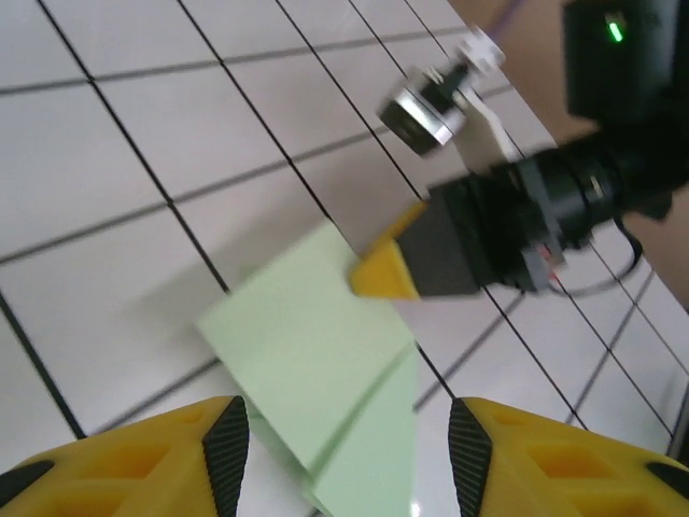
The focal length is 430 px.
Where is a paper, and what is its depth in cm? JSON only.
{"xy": [317, 354], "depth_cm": 22.6}
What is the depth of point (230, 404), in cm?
8.4
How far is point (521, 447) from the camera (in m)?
0.067
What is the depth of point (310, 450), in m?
0.215
